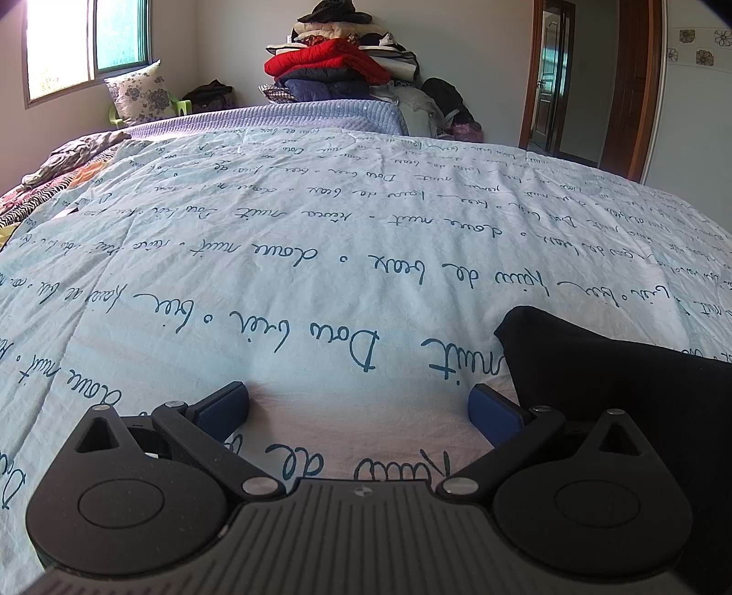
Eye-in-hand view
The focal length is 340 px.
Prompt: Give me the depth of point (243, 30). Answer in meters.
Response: About 1.955 meters from the camera.

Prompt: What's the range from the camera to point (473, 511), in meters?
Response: Point (473, 511) sits about 0.053 meters away.

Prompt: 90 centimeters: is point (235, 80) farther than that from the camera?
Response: Yes.

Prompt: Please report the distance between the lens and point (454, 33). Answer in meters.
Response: It's about 1.703 meters away.

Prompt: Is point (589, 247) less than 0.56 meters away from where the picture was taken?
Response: Yes.

